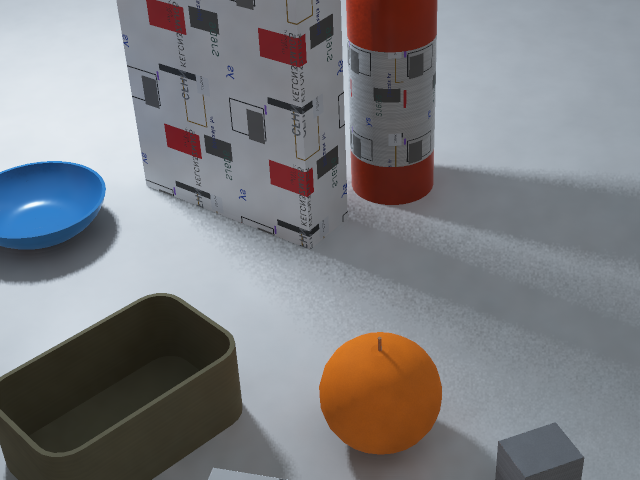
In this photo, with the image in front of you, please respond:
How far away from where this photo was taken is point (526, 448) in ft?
2.159

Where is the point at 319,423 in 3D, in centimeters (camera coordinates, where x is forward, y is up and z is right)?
(73.9, -12.7, 0.0)

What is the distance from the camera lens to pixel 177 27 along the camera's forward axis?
866 millimetres

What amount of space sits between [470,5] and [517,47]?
0.130 metres

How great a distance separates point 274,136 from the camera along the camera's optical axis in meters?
0.862

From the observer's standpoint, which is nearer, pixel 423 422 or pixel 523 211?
pixel 423 422

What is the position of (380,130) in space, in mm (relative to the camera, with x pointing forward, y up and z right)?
(915, 94, 52)

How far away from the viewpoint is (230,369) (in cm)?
71.7

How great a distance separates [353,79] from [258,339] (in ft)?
0.803

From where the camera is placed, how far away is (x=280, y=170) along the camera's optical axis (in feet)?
2.881

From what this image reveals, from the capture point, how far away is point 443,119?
1.082 meters

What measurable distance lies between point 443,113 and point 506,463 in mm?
508

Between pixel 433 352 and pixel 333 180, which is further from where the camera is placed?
pixel 333 180

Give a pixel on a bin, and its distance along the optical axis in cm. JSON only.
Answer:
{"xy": [116, 387], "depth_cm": 77.3}

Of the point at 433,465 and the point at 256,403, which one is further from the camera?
the point at 256,403

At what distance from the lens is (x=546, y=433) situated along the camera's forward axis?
2.190 feet

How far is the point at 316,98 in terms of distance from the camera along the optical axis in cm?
84.0

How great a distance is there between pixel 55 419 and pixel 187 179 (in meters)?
0.285
